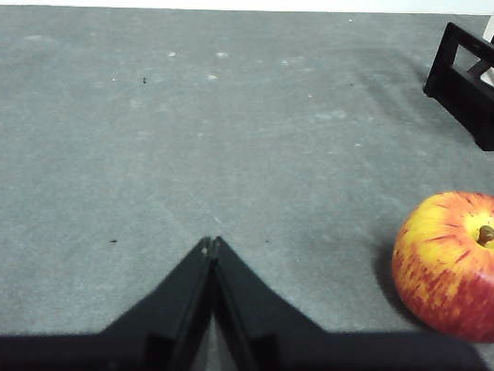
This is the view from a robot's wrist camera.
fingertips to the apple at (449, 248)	0.130 meters
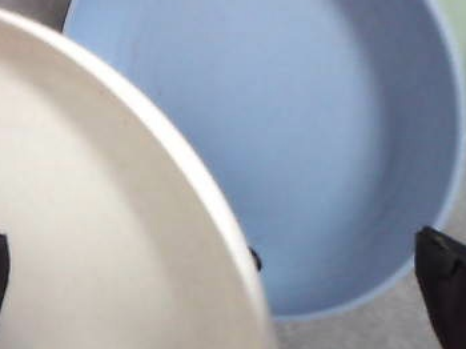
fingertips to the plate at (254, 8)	0.175 meters
